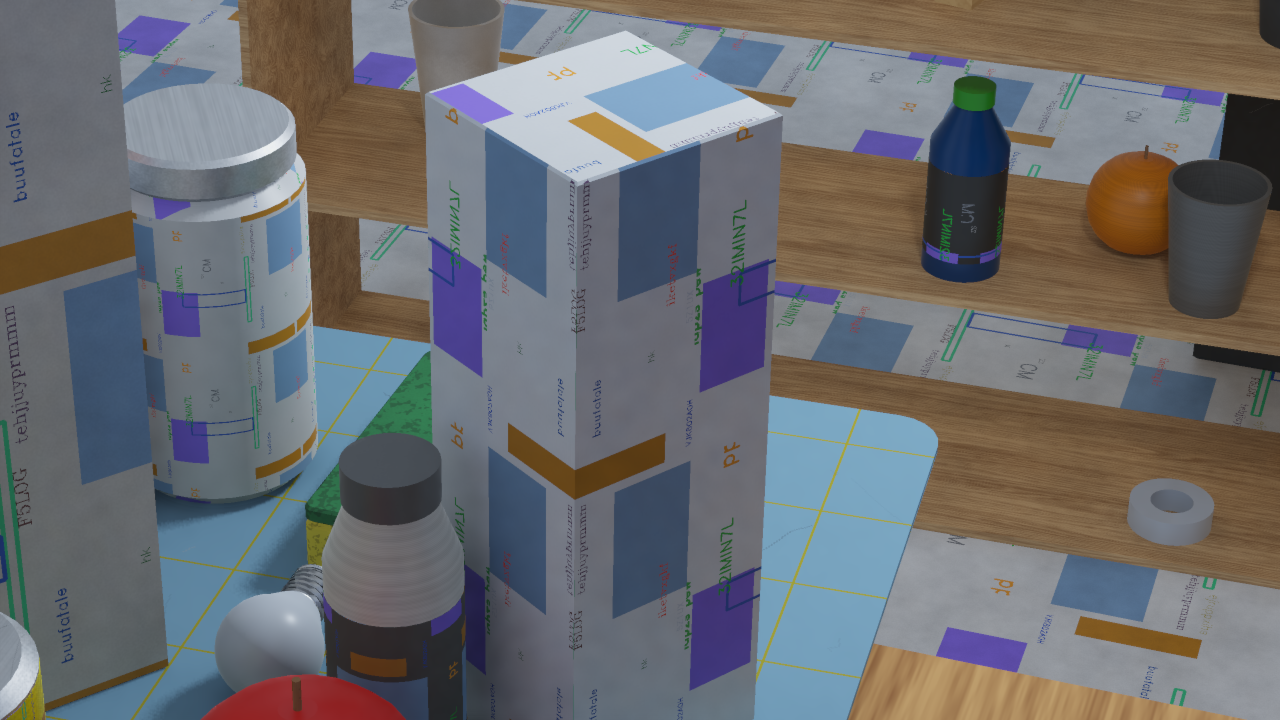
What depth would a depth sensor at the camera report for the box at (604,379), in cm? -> 81.6 cm or so.
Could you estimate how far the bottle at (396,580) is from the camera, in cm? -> Roughly 84.9 cm.
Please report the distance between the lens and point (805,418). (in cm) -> 108.6 cm, roughly.
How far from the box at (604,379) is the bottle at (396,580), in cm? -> They're about 9.1 cm apart.
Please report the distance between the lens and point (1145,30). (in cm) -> Estimated at 200.4 cm.
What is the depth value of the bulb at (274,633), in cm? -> I'd estimate 91.0 cm.
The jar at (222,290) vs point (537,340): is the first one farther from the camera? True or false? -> true
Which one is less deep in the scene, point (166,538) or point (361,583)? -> Closer: point (361,583)
